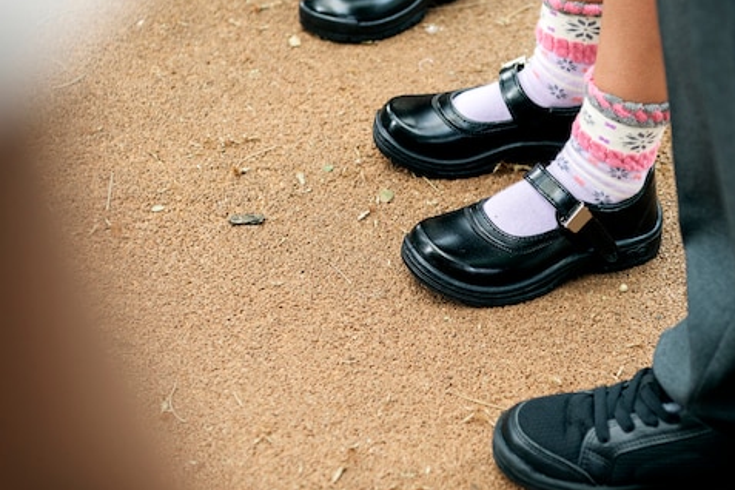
what is distance of the black rubber sole at (541,279) to the camera
Answer in m. Roughly is fine.
1.5
How long is the black leather shoe at (532,258) please (m)? Roughly is fine.
0.2
Distance from the black sneaker at (617,446) to the black rubber sole at (541,279) (m)? Roughly is fine.
0.2
Judging from the image, how far is the black leather shoe at (532,258) from the pink patterned sock at (589,162) (m)? Roughly is fine.
0.1
Quick one: is the pink patterned sock at (589,162) under 0.2 meters wide?
Yes
